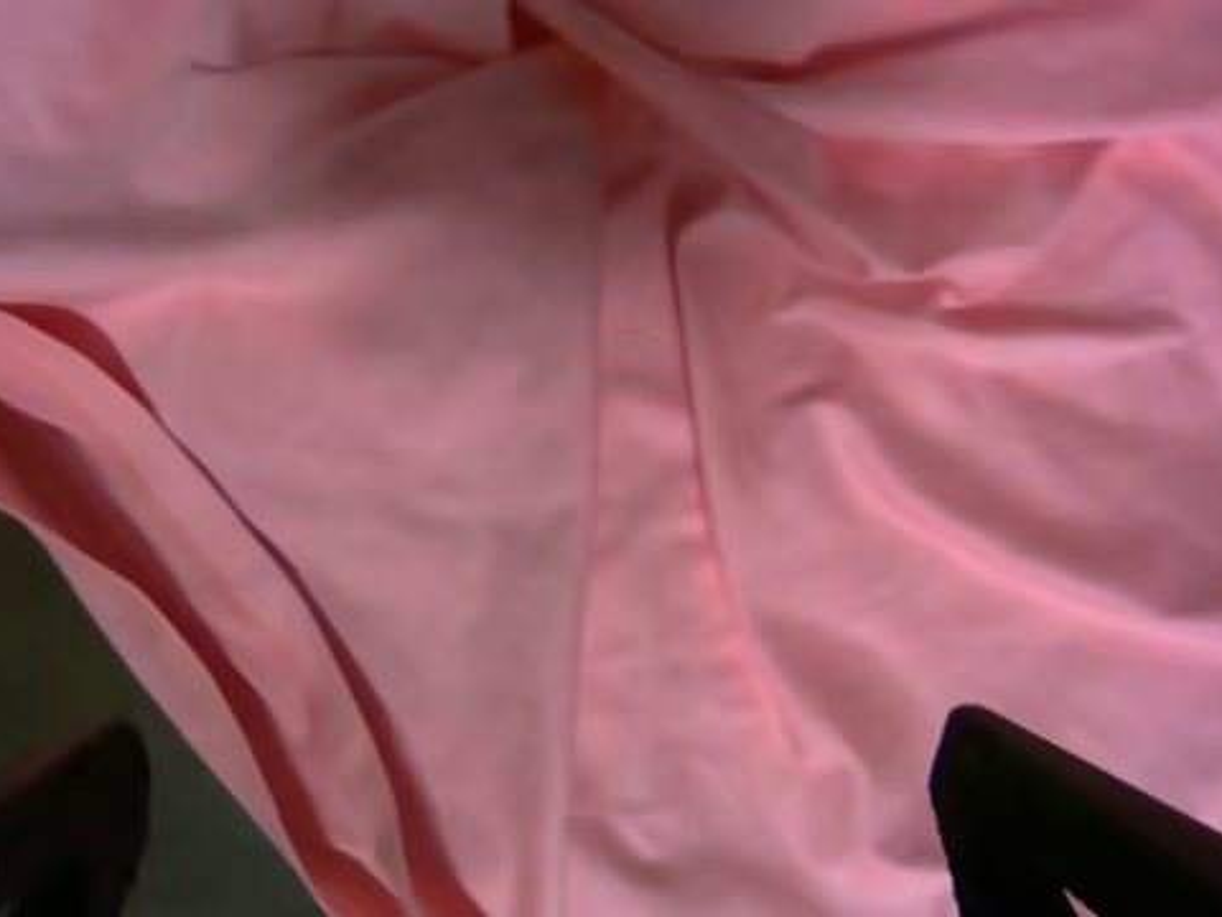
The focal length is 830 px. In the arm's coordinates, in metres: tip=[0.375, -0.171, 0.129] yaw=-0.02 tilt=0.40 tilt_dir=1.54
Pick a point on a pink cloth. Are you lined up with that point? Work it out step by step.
Pink cloth: at (627, 393)
Where the gripper would land: (517, 555)
Error right in the picture ≈ 0.029 m
Error up in the picture ≈ 0.045 m
Picture right, in the arm's axes = (cos(yaw), sin(yaw)) = (cos(-0.02), sin(-0.02)) = (1.000, -0.020)
Picture up, in the arm's axes = (-sin(yaw), cos(yaw)) = (0.020, 1.000)
Move = error right * picture right + error up * picture up = 0.029 * (1.000, -0.020) + 0.045 * (0.020, 1.000) = (0.030, 0.044) m
New position = tip + move = (0.375, -0.171) + (0.030, 0.044) = (0.405, -0.127) m
Length of the move = sqrt(0.030^2 + 0.044^2) = 0.053 m
Lined up (within 0.02 m)? 0.053 >= 0.02, so no
